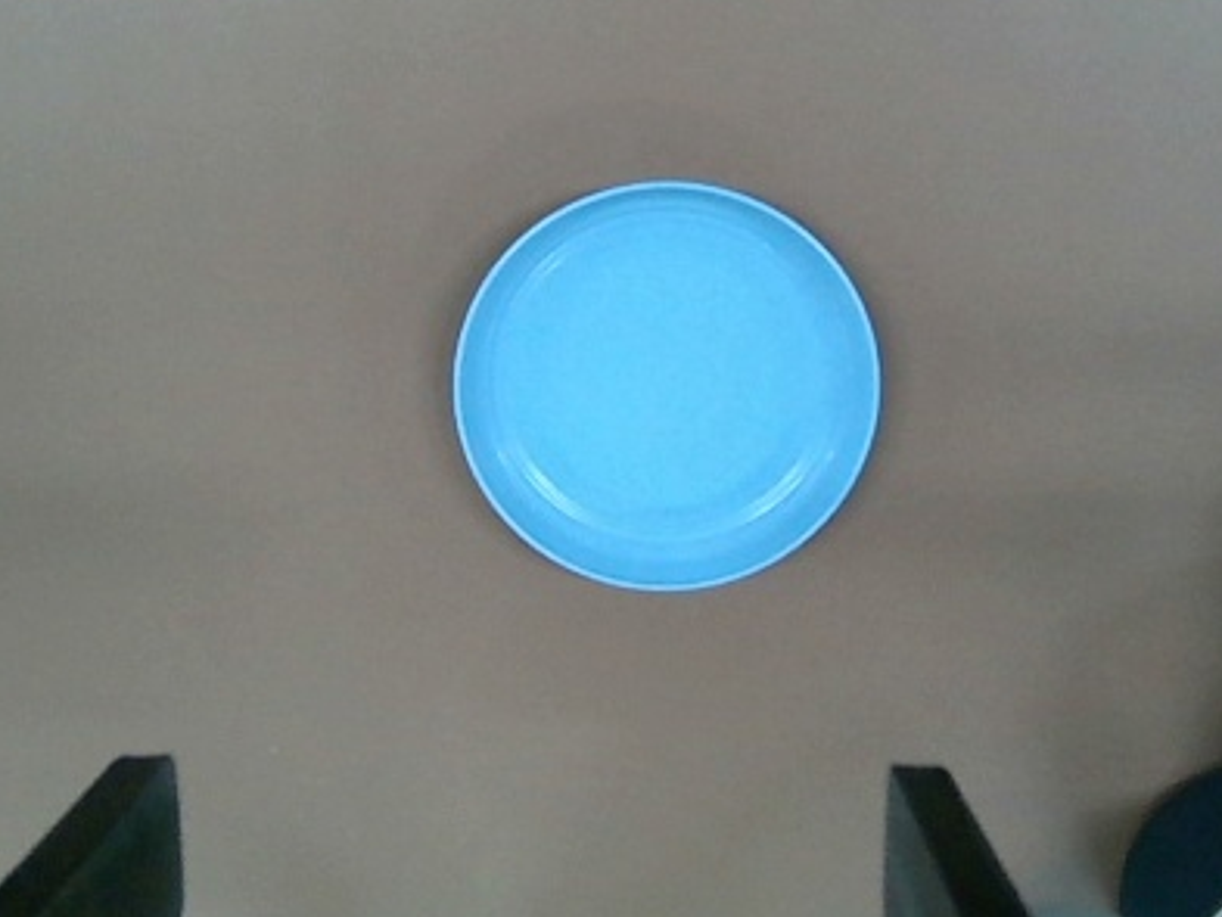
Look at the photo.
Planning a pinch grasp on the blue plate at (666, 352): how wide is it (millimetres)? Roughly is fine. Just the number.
199

